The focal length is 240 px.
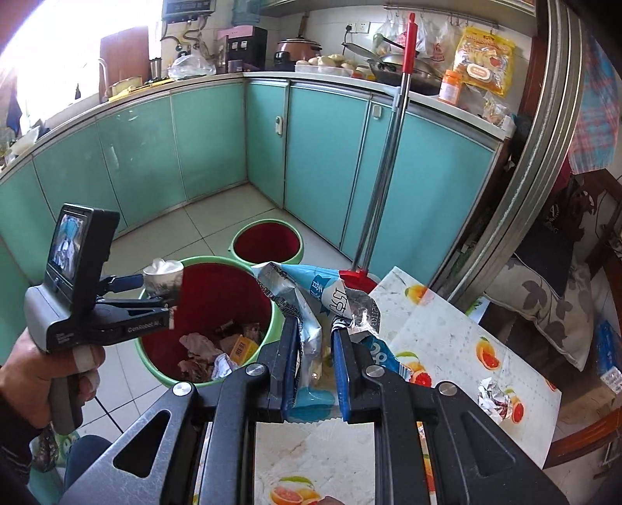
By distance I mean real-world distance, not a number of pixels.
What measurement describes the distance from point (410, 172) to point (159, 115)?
1.17 m

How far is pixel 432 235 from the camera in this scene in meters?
0.69

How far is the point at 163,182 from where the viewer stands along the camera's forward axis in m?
1.11

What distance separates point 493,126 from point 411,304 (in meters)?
0.47

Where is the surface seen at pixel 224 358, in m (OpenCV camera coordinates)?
(-0.151, 0.168, 0.377)

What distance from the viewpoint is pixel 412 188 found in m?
0.67

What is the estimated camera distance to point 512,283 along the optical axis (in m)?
0.48

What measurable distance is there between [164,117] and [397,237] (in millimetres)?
1222

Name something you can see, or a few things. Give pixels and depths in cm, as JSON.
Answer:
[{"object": "bin", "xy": [217, 294], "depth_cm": 45.6}, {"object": "cup", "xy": [164, 276], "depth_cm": 22.9}, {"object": "foil wrapper", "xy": [495, 396], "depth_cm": 23.1}]

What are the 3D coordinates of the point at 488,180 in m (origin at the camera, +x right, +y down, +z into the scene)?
(0.460, -0.213, 0.471)

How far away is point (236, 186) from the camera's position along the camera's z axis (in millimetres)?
1503

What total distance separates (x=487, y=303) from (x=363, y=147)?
66.7 centimetres

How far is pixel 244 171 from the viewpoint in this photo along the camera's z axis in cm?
145.8

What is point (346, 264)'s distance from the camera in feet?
3.53

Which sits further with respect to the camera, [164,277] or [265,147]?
[265,147]

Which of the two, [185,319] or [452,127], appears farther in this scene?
[452,127]

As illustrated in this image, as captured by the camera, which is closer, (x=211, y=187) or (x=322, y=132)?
(x=322, y=132)

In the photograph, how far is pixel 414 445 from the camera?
4.1cm
